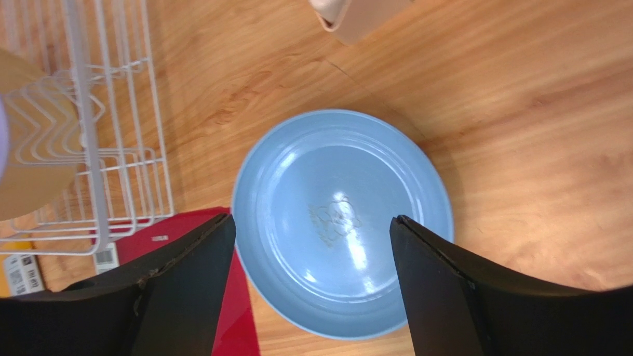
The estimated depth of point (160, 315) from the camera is 8 cm.
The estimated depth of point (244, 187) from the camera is 32 cm.
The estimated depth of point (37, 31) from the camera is 47 cm.
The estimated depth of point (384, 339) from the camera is 30 cm.
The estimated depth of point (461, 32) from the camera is 26 cm.
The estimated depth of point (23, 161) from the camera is 38 cm.
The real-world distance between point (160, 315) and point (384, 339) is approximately 27 cm.
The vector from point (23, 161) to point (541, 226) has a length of 53 cm.
